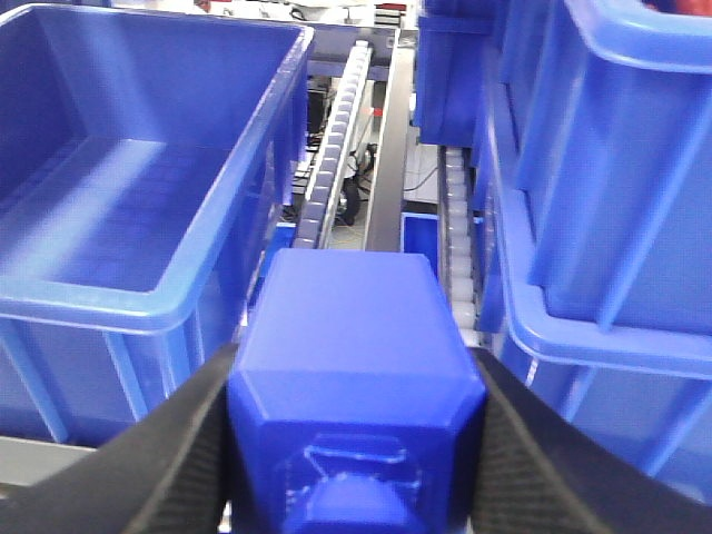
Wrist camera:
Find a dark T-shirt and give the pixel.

I can't answer that: there isn't a dark T-shirt in the photo.

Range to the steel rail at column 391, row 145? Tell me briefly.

Close to 75.8 cm.

